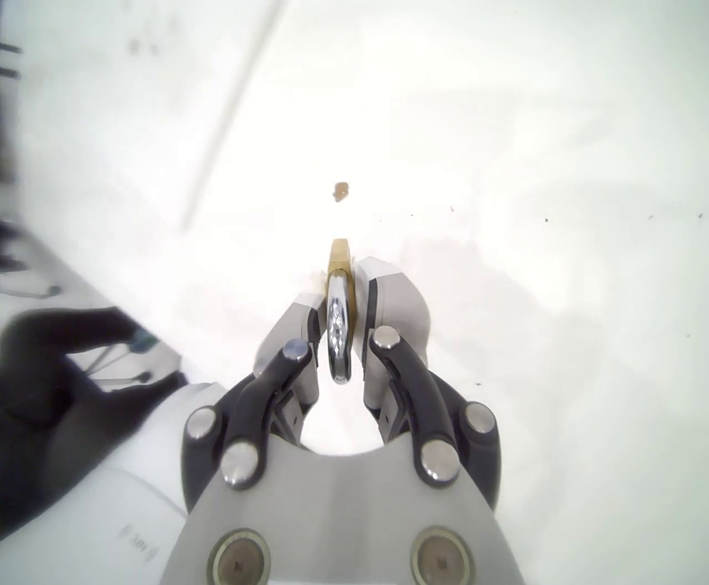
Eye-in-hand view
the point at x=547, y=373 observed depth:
0.174 m
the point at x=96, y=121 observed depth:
0.231 m
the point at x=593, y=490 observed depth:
0.187 m
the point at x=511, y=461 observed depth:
0.203 m
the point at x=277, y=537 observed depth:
0.047 m
